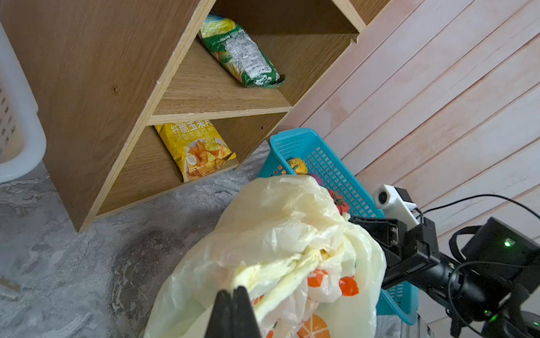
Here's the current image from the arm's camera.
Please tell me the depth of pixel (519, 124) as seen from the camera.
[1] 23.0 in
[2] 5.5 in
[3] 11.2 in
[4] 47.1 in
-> 1
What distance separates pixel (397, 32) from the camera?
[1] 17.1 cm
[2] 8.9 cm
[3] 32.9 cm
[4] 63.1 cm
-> 4
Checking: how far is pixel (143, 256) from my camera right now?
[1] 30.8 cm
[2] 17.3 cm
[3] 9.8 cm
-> 1
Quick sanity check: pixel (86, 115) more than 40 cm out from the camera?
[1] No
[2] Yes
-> 1
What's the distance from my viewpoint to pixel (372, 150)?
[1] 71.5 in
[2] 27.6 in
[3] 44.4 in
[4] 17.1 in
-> 2
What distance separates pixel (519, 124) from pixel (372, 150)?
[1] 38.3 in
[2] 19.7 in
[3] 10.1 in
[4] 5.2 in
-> 3
